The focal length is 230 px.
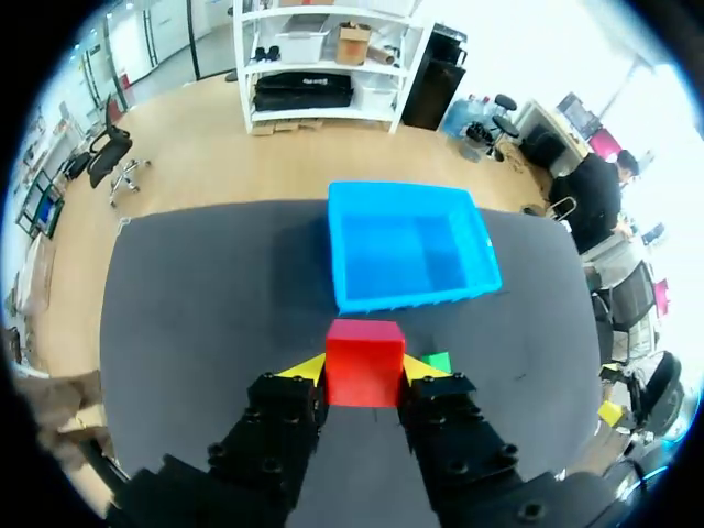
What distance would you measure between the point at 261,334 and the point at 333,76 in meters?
1.844

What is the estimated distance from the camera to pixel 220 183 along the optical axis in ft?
3.886

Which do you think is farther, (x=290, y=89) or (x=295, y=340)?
(x=290, y=89)

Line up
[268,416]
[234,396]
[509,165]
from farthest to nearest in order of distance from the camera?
1. [509,165]
2. [234,396]
3. [268,416]

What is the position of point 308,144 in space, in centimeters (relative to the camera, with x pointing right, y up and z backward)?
(-37.2, 85.7, -140.0)

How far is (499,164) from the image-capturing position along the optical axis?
179.4 centimetres

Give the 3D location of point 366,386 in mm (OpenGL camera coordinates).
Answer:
(2, -52, -94)

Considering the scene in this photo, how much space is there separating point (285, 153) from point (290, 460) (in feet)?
5.288

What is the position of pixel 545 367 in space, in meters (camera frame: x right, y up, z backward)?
(0.362, -0.197, -0.322)

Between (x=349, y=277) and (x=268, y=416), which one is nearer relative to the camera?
(x=268, y=416)

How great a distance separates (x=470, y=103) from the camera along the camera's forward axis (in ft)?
4.737

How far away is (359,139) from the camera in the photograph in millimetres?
1501

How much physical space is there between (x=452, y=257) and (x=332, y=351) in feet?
1.049

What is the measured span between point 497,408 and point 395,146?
5.555ft

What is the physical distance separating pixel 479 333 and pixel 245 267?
1.206 feet

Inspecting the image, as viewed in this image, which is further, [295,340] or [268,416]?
[295,340]

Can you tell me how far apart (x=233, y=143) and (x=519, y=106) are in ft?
8.829

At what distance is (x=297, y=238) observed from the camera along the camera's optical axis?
0.332 meters

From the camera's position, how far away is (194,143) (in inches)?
49.91

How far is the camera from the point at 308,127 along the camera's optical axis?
1472 mm

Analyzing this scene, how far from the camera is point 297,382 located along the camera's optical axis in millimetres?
83

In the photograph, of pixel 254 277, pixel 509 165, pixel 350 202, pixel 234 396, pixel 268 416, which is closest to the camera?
pixel 268 416

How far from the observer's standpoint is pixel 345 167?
4.503 feet
